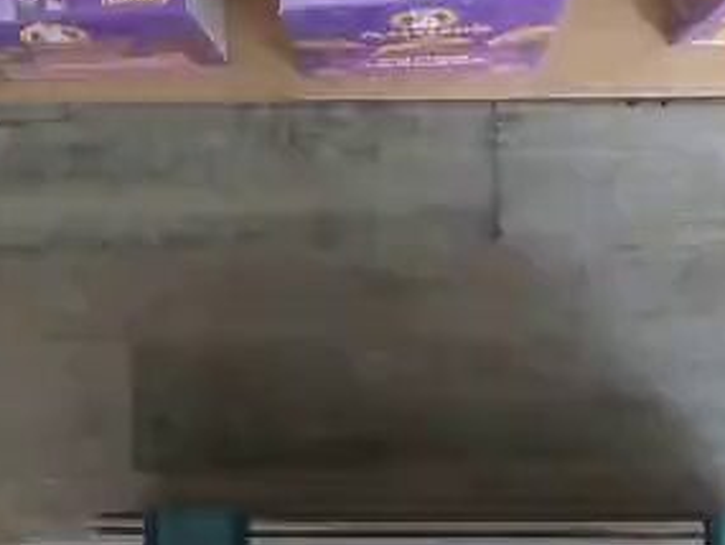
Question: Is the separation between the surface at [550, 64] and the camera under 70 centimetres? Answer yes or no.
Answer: no

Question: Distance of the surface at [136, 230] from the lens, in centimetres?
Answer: ~100.6 centimetres

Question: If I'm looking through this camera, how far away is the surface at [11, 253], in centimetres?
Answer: ~100.9 centimetres

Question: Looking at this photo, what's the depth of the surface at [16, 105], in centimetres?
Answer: ~100.8 centimetres

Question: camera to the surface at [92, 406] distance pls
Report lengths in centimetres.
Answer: ~100.4 centimetres

